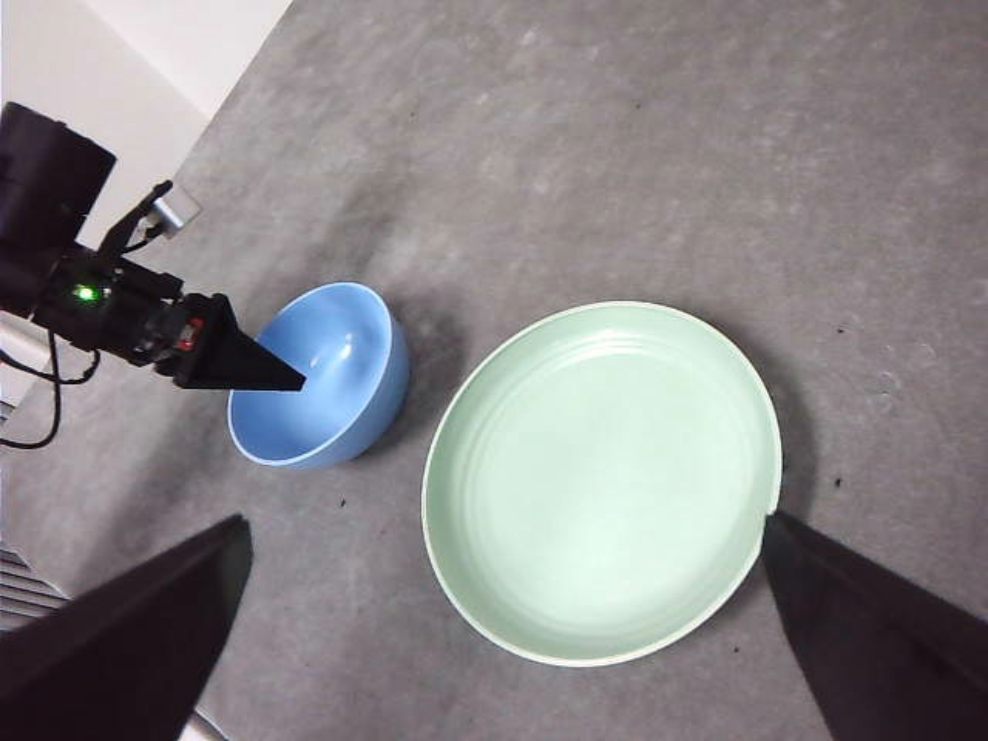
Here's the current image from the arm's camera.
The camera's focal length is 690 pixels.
The lateral move that lines the hand up with the bowl at (332, 394) is 0.128 m to the left.
The approach-axis offset between the TCP and the bowl at (332, 394) is 0.365 m.
